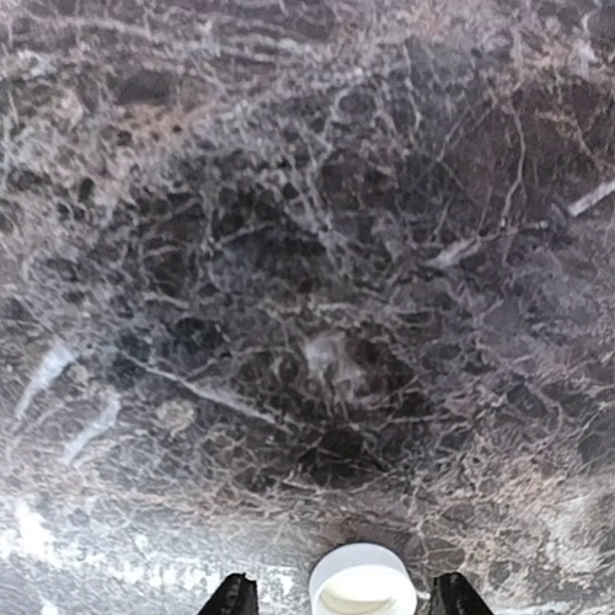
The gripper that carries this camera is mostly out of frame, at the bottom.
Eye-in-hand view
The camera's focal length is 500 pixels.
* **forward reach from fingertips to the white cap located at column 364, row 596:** 1.6 centimetres.
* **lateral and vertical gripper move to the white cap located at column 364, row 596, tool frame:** 0.5 centimetres right, 2.2 centimetres down.
